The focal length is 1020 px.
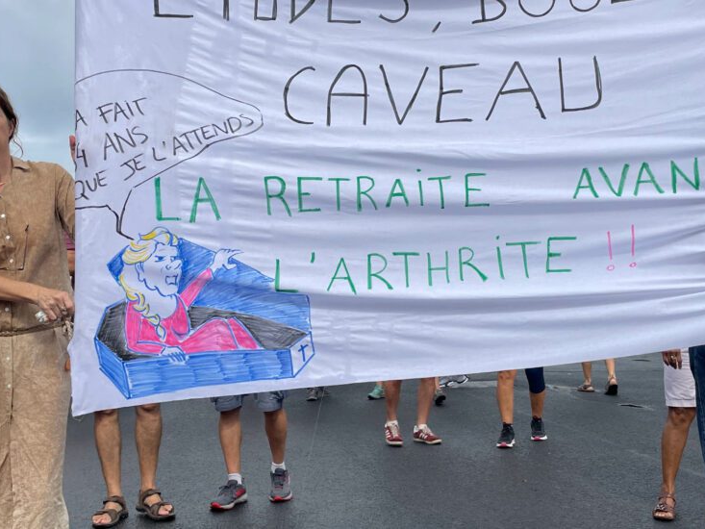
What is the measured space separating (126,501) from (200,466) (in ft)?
3.40

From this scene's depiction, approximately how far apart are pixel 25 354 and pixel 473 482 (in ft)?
11.3

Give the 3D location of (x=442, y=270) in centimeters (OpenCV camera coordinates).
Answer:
(29, 2, 326)

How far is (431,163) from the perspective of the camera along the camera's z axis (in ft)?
10.7

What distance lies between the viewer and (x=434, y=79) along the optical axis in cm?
331

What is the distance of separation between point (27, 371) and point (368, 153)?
1324mm

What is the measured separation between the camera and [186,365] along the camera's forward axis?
320cm

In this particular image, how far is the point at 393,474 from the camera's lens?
6.39 meters

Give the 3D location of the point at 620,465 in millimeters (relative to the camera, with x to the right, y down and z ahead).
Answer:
(1735, 1297, 6586)

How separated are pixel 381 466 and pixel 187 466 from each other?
1.30 meters

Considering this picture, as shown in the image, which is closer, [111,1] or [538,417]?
[111,1]

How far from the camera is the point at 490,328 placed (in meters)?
3.25

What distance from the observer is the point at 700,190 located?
10.5 feet

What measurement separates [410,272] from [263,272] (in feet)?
1.54

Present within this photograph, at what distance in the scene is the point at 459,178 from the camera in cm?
326

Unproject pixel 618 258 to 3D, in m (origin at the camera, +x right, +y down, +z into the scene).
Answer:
(0.85, -0.02, 3.24)

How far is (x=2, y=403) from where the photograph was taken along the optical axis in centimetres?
329

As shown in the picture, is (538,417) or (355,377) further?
(538,417)

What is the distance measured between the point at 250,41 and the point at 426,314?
1046 millimetres

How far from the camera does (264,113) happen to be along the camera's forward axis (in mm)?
3251
